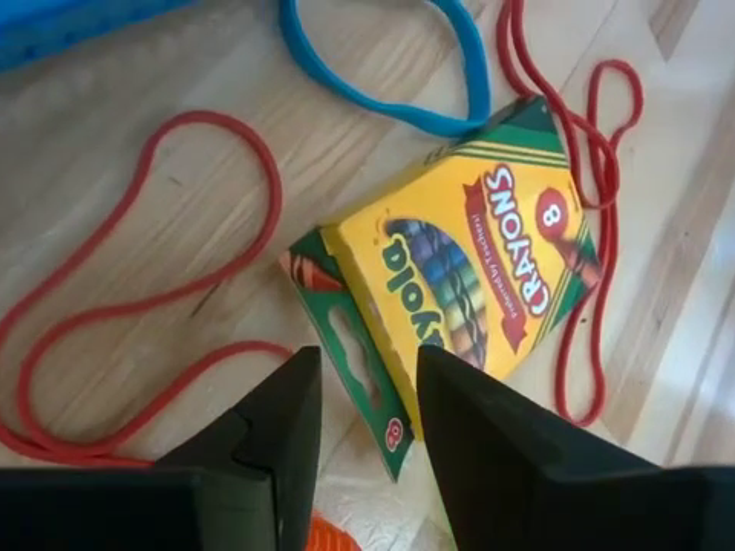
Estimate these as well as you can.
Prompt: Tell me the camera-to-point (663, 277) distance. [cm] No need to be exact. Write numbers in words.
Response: twenty-four centimetres

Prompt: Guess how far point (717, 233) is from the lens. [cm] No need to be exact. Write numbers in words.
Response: twenty-seven centimetres

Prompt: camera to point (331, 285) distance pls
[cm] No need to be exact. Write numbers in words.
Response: twelve centimetres

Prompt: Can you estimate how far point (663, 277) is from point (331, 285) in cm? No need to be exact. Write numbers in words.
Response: nineteen centimetres

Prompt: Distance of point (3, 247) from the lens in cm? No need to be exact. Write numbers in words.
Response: nine centimetres

